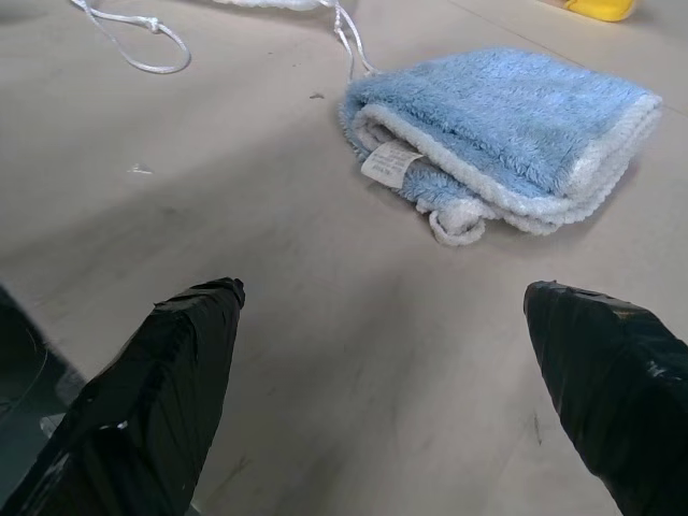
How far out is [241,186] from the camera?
17.9 cm

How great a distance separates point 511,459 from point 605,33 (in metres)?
0.38

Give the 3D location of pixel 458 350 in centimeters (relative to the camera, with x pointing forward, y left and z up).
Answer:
(14.3, -4.1, -3.1)

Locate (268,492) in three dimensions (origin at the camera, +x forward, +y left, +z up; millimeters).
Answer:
(107, 18, -60)

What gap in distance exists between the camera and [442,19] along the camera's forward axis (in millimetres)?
324

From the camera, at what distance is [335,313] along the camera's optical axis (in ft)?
0.48

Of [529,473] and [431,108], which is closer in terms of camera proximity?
[529,473]

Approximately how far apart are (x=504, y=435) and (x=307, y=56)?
0.23 metres

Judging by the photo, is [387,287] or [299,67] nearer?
[387,287]

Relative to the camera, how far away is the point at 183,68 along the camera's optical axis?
0.745 ft

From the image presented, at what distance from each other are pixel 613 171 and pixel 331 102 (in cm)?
14.1

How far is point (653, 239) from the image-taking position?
0.19 meters

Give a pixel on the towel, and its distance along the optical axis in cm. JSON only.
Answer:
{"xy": [505, 134], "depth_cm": 18.2}

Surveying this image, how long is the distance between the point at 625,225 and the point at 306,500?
0.18m

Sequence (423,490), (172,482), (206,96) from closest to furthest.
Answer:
1. (172,482)
2. (423,490)
3. (206,96)

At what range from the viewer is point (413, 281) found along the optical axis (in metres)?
0.16

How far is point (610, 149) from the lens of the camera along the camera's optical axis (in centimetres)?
18.8

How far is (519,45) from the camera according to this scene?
316 mm
